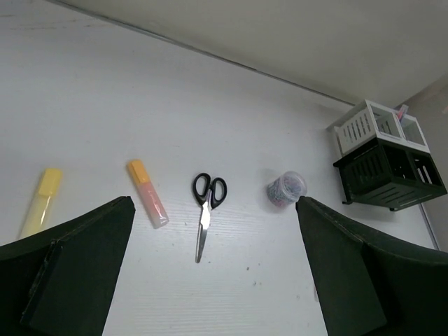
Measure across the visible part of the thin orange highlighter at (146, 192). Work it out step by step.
Real size ≈ 11.6 cm
Opposite edges: (132, 160), (162, 225)
Size in the image = √((162 - 132)² + (225 - 160)²) = 72 px
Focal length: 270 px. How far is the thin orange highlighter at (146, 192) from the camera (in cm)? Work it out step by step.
Distance = focal length · real size / size in the image = 270 · 11.6 / 72 = 43.5 cm
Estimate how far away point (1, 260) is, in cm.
6.6
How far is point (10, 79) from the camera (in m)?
0.432
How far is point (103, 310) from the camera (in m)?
0.114
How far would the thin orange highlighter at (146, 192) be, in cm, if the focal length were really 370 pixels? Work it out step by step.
Distance = focal length · real size / size in the image = 370 · 11.6 / 72 = 59.6 cm
